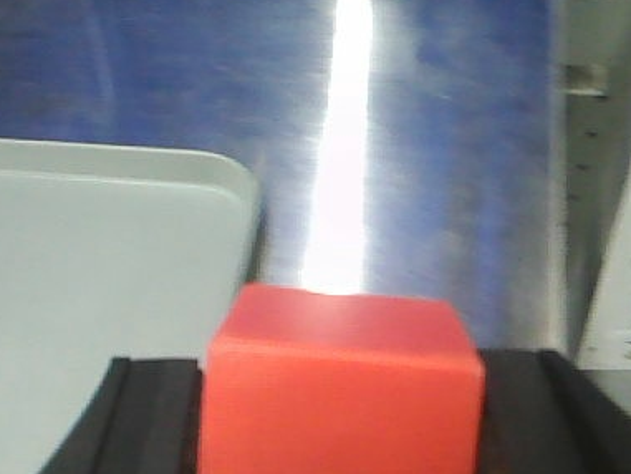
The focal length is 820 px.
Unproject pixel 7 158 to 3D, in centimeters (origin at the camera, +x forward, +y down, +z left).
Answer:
(40.3, -3.9, 15.0)

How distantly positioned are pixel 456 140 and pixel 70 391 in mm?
211

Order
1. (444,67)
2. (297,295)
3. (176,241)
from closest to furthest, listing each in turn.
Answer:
(297,295)
(176,241)
(444,67)

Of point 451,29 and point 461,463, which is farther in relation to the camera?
point 451,29

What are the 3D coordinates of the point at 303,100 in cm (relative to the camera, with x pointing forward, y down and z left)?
(42.5, -7.2, 0.6)

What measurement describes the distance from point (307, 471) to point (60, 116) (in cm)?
37.5

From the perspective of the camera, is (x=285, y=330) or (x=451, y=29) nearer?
(x=285, y=330)

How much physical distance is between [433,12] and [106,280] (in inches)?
9.07

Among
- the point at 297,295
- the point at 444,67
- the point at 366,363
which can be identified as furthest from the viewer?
the point at 444,67

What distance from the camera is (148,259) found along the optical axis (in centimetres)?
37.7

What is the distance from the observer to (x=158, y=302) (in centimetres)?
36.5

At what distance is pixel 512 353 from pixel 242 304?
0.122 feet

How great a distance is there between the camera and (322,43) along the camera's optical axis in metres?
0.45

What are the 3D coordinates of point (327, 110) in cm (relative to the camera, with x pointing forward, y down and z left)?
(41.9, -6.6, -0.6)

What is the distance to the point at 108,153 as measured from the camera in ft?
1.29

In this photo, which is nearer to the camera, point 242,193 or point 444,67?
point 242,193

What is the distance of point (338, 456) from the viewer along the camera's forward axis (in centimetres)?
9.6

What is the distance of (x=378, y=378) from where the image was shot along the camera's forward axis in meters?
0.10

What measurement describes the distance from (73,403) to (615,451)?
11.47 inches

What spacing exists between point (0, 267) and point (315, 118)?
16.6 cm

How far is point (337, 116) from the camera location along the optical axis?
1.366 ft

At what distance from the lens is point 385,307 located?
11.8 cm

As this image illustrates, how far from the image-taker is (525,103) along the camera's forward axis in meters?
0.41
